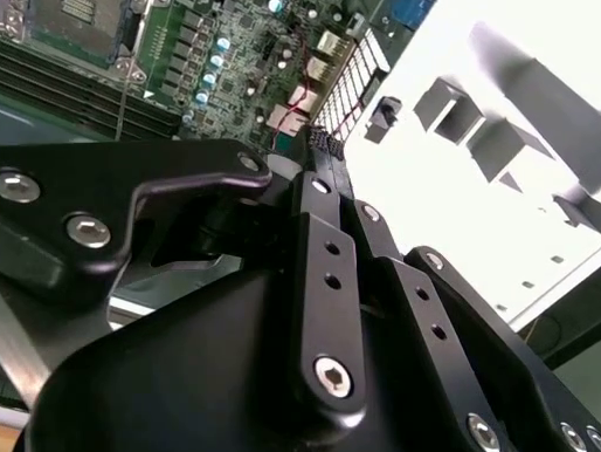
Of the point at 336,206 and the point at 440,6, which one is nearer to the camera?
the point at 336,206

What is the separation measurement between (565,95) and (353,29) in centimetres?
14.0

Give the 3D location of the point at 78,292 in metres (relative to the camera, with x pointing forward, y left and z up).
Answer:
(0.070, 0.034, -0.010)

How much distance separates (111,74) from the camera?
0.317 m

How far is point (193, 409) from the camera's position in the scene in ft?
0.202

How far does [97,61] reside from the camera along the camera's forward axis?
1.021ft

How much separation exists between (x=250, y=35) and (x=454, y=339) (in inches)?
10.47

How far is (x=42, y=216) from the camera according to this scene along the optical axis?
0.232 ft

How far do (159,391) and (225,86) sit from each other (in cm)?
29.3

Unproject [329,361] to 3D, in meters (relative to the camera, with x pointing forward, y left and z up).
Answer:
(0.072, -0.004, -0.021)

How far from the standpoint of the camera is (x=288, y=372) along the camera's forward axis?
0.222 feet

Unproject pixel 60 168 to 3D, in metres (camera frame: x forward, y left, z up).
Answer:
(0.081, 0.043, 0.010)

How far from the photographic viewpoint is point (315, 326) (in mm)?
76

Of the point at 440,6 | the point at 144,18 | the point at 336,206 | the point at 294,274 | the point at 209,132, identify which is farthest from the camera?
the point at 209,132

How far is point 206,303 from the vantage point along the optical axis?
3.12 inches

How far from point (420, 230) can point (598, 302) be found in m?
1.609

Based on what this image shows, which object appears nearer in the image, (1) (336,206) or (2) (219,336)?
(2) (219,336)

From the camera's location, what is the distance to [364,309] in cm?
10.2

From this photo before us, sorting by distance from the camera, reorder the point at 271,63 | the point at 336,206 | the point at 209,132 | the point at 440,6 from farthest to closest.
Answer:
1. the point at 209,132
2. the point at 271,63
3. the point at 440,6
4. the point at 336,206

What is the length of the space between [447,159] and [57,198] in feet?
1.176

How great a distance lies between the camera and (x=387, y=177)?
1.315 ft

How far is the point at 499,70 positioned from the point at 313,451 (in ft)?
1.124

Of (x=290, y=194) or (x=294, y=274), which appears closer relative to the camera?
(x=294, y=274)
